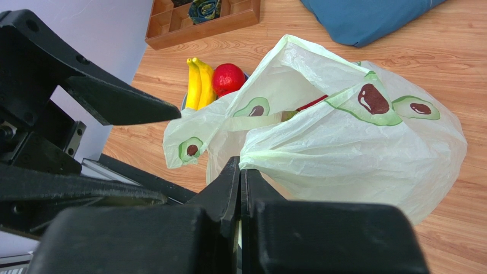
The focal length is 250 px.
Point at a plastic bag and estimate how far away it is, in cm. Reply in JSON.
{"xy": [371, 147], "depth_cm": 14.8}
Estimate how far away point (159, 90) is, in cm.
70.9
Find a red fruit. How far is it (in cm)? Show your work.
Location: (229, 75)
Edges: (212, 83), (243, 72)
Size in pixels = sqrt((243 - 212)^2 + (83 - 72)^2) = 33 px
Real size ≈ 7.3 cm
Distance from the camera = focal length * real size / size in pixels = 250 * 7.3 / 33 = 55.3 cm
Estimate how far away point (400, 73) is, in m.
0.450
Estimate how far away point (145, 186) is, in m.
0.626
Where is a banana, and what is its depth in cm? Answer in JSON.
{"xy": [193, 74], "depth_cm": 57.6}
